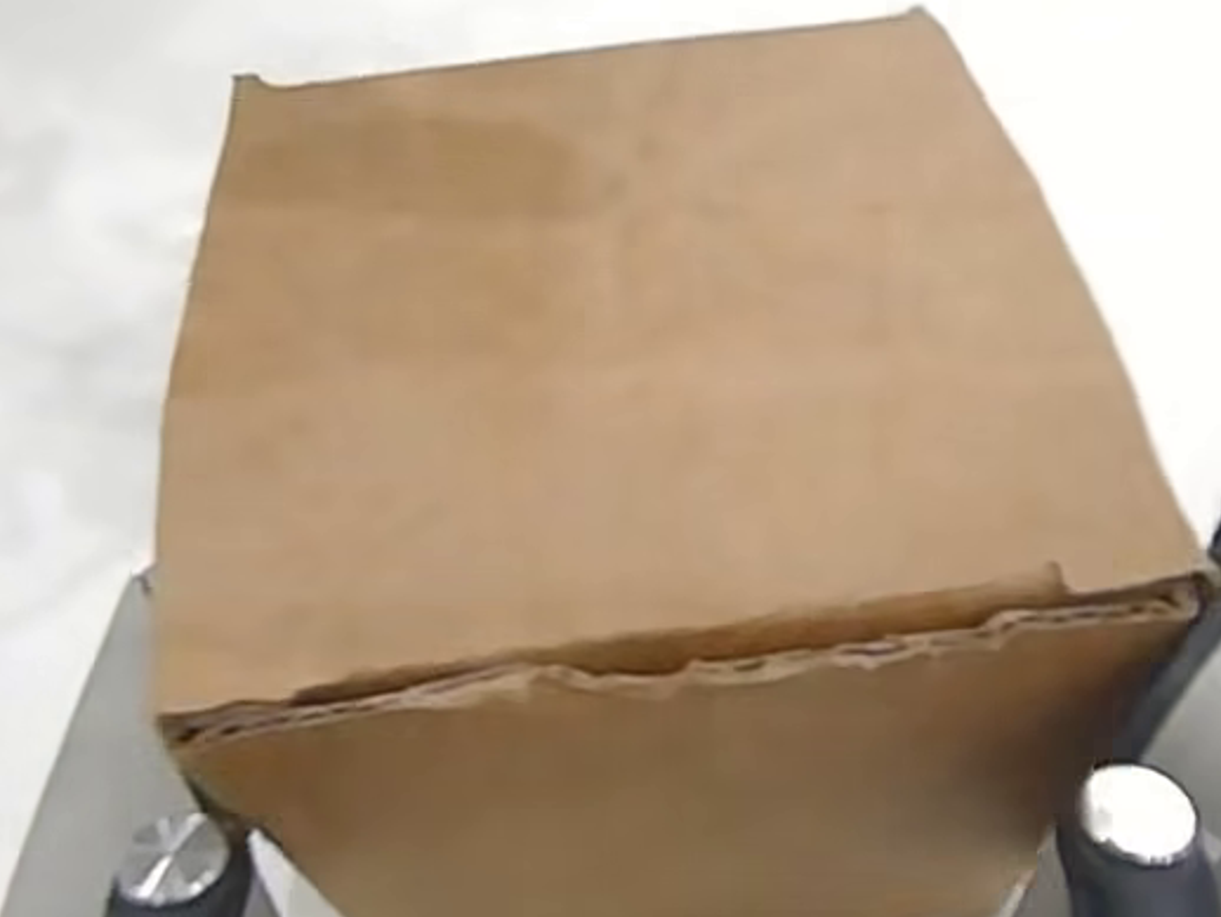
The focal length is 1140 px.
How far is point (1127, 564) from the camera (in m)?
0.084
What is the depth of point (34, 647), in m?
0.191
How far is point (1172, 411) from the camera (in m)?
0.204
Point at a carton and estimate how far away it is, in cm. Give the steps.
Pixel: (639, 380)
Edges: (157, 554), (1156, 453)
Span in the image = sqrt((1156 - 157)^2 + (554 - 453)^2) = 1004 px
Physical span ≈ 7.9 cm
Depth = focal length * physical span / span in the image = 1140 * 7.9 / 1004 = 9.0 cm
